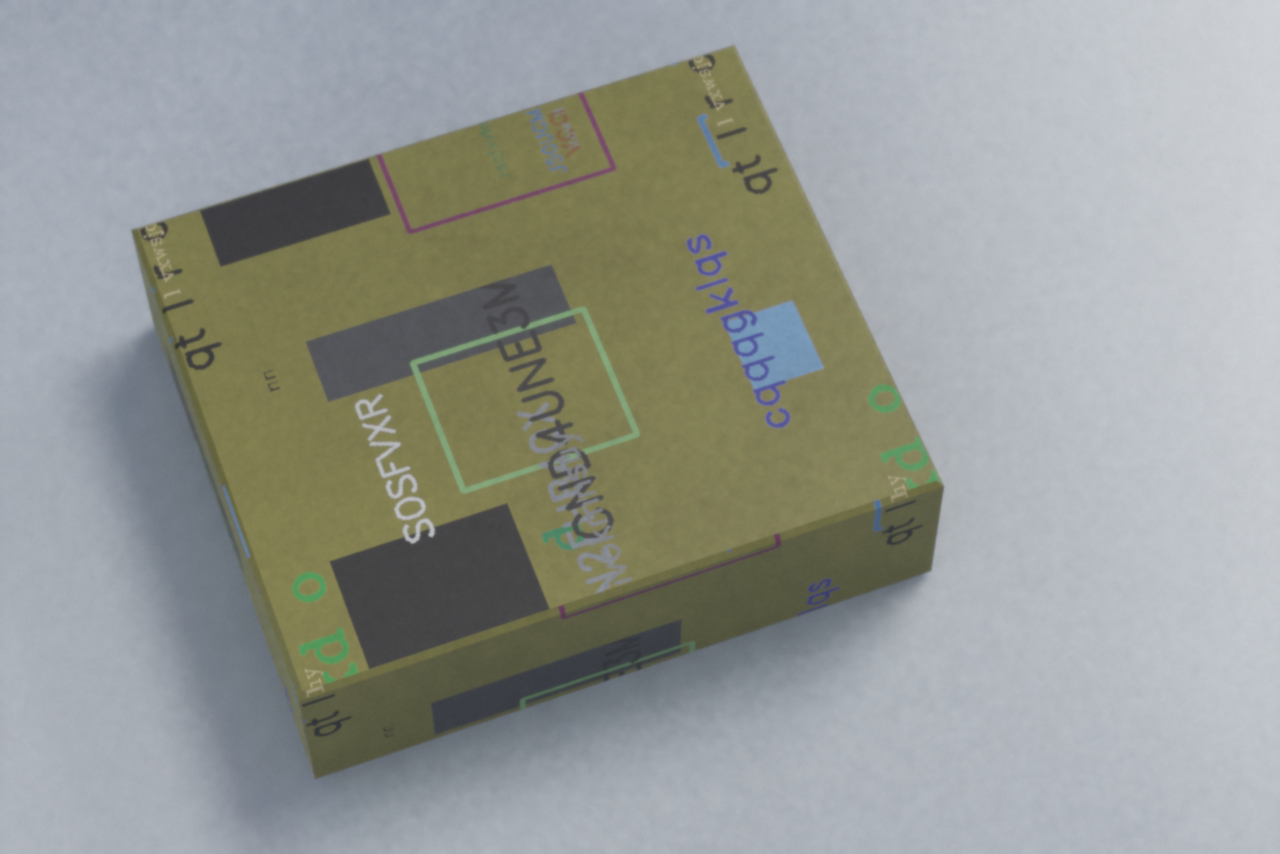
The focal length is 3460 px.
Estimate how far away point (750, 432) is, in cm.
44.9
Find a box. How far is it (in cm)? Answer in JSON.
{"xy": [535, 407], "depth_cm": 45.1}
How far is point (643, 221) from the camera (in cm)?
46.5
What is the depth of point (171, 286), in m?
0.461
